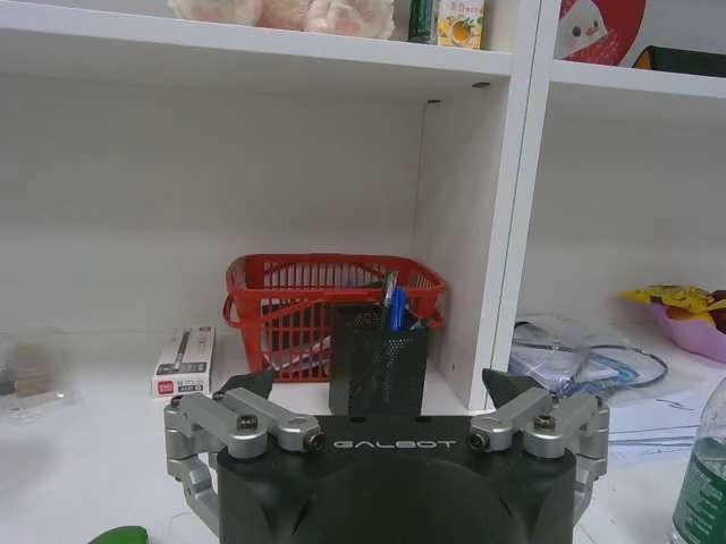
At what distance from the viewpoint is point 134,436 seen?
0.398 meters

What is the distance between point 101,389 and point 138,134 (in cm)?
31.4

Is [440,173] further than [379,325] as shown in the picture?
Yes

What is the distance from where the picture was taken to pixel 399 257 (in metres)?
0.640

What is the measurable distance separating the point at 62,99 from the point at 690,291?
2.975 feet

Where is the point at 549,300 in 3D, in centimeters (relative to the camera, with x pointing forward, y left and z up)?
(73.0, -31.5, -4.3)

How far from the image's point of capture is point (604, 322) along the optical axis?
75.6 cm

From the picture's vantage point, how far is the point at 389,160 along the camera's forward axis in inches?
24.57

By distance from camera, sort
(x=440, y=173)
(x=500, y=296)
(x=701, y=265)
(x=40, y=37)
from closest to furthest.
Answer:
1. (x=40, y=37)
2. (x=500, y=296)
3. (x=440, y=173)
4. (x=701, y=265)

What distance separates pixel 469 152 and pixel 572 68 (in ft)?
0.393

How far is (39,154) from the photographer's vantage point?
547 mm

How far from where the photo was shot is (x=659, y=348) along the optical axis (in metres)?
0.671

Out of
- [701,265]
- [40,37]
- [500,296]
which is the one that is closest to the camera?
[40,37]

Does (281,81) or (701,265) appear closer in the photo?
(281,81)

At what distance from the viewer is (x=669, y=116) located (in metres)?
0.562

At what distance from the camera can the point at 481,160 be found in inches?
17.49

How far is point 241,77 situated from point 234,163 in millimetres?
146

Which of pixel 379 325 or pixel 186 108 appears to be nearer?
pixel 379 325

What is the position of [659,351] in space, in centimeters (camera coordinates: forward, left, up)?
(65.7, -44.9, -11.5)

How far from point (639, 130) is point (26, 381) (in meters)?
0.868

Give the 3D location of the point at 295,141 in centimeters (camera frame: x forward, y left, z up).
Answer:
(59.5, 8.4, 18.0)

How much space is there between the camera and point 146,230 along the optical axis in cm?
59.2

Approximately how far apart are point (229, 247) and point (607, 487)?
0.507 m
